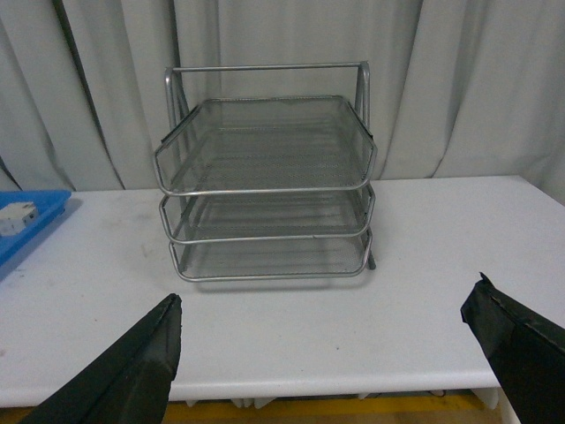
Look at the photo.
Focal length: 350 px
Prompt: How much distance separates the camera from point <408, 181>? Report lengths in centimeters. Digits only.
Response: 74.9

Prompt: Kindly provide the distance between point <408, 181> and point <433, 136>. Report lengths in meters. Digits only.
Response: 0.104

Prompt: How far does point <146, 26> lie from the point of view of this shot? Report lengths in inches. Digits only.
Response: 22.7

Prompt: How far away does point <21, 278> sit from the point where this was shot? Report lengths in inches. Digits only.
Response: 20.5

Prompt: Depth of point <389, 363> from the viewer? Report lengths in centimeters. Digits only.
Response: 38.0

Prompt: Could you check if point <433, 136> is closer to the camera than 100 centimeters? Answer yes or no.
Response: yes

